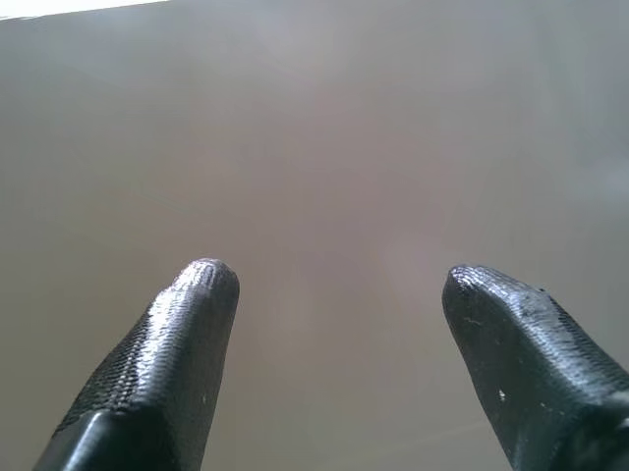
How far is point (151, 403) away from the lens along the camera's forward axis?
0.06m

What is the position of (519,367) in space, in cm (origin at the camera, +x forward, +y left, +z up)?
(6.8, -3.5, -2.2)

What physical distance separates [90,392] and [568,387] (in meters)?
0.07

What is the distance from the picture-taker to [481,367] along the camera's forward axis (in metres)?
0.08

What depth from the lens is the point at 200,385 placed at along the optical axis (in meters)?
0.07

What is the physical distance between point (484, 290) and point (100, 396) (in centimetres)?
7.0

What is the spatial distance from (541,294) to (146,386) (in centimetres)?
6.8

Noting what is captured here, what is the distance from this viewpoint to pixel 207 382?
2.98 inches

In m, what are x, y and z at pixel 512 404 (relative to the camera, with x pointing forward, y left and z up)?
(0.070, -0.035, -0.030)

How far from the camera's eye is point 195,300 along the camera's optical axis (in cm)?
7.6

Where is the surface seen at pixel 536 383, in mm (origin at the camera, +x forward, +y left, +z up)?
(63, -35, -23)

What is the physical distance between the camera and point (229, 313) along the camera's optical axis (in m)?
0.09

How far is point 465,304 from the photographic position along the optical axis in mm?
89

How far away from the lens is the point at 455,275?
9.2 cm

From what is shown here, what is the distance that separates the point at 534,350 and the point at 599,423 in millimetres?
13

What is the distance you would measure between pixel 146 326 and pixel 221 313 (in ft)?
0.07

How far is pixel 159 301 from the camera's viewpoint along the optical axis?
2.92 inches
